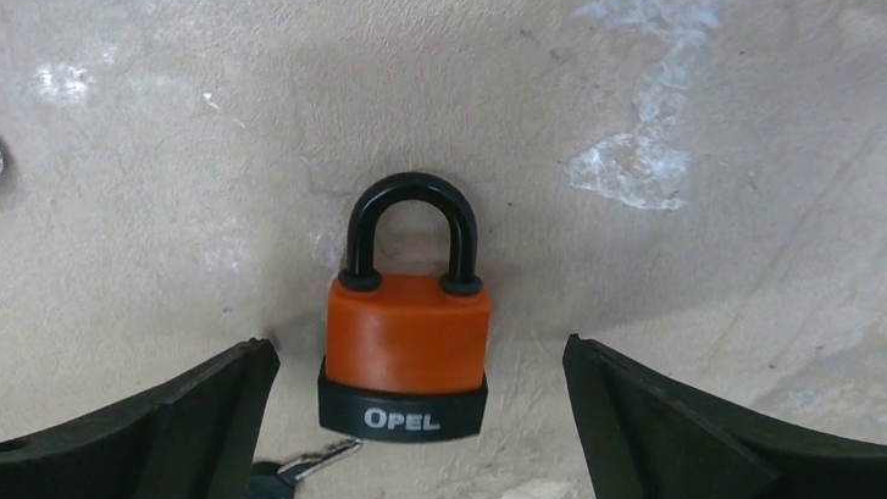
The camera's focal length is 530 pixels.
Operator: Printing this photo line by line beginning at the top, would the padlock seen at <403, 381> start printing later than the key seen at <273, 481>? Format: JSON
Robot: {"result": "no"}
Operator: Which way, left or right, should the robot turn its wrist to bring the key seen at <273, 481> to the middle of the picture? Format: JSON
Robot: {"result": "left"}
Operator: If a crop mistakenly cut the key seen at <273, 481> out of the photo, which half was kept, left or right? Format: JSON
Robot: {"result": "right"}
